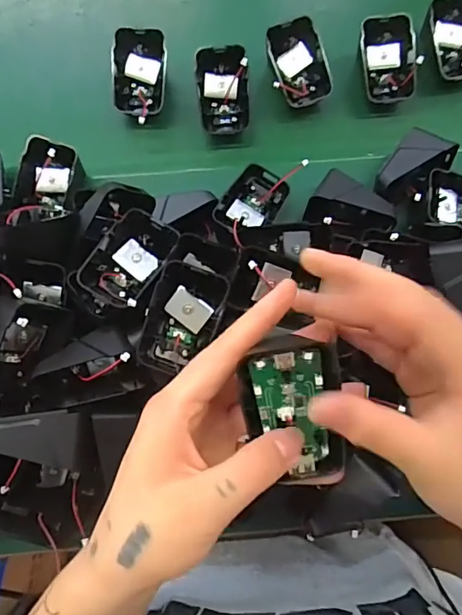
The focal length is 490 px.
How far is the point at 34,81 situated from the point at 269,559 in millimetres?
463

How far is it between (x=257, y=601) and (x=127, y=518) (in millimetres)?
142

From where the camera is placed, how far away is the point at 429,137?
384 millimetres

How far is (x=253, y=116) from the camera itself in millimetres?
439

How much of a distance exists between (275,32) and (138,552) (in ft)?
1.313

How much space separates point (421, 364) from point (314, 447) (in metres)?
0.068

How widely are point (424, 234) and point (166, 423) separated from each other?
269mm

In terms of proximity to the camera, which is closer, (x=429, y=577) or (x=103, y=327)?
(x=103, y=327)

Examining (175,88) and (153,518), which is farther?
(175,88)

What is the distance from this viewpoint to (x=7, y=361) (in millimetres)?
322

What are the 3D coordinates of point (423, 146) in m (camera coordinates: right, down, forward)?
(0.151, -0.127, 0.381)

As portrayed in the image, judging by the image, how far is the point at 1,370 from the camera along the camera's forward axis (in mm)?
321

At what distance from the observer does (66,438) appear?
0.318m

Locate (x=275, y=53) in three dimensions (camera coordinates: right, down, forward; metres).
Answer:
(0.037, -0.216, 0.413)

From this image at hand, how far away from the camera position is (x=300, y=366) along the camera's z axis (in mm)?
218

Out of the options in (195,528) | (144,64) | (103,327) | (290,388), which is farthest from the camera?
(144,64)

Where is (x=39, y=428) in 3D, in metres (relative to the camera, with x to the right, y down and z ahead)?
(-0.125, 0.079, 0.317)

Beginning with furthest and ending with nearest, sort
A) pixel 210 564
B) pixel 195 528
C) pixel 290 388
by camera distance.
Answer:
1. pixel 210 564
2. pixel 290 388
3. pixel 195 528

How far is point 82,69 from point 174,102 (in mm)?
91

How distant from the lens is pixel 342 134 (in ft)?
1.455

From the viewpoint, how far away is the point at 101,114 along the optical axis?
1.457 feet

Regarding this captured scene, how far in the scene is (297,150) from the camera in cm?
44.1

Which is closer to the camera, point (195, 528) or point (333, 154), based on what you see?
point (195, 528)
